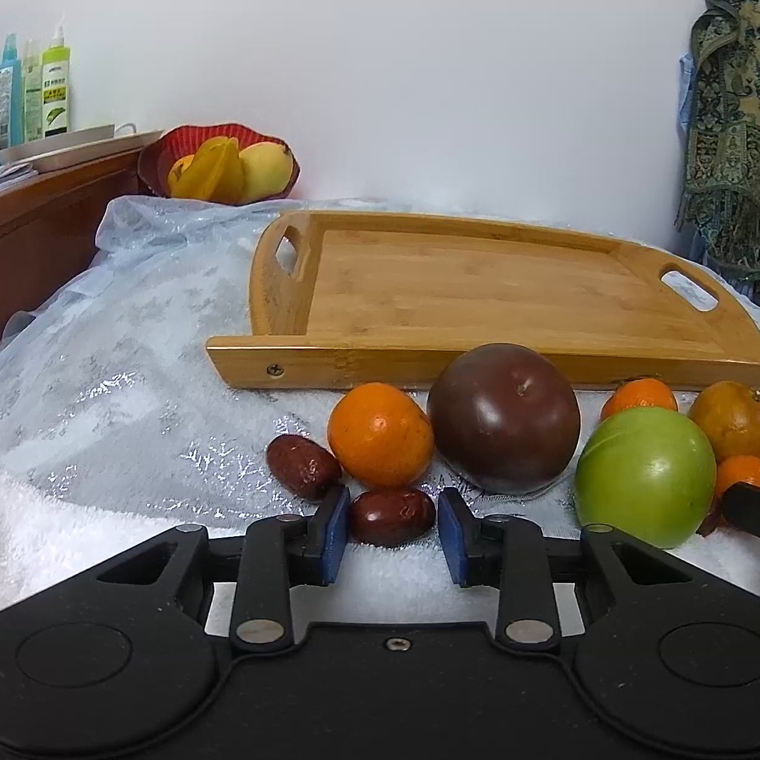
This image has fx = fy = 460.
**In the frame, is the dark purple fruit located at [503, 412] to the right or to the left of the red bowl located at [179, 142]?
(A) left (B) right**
B

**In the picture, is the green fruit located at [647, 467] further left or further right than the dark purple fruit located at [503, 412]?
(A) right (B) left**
A

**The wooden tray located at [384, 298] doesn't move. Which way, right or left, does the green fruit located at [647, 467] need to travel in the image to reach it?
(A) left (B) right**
A

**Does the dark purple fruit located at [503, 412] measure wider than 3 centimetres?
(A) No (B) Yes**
B

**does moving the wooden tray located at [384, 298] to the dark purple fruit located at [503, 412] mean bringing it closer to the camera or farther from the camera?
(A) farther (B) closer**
B

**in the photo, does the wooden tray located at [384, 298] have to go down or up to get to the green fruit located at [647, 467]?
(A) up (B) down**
B

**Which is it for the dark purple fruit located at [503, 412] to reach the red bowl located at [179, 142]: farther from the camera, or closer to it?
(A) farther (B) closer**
A

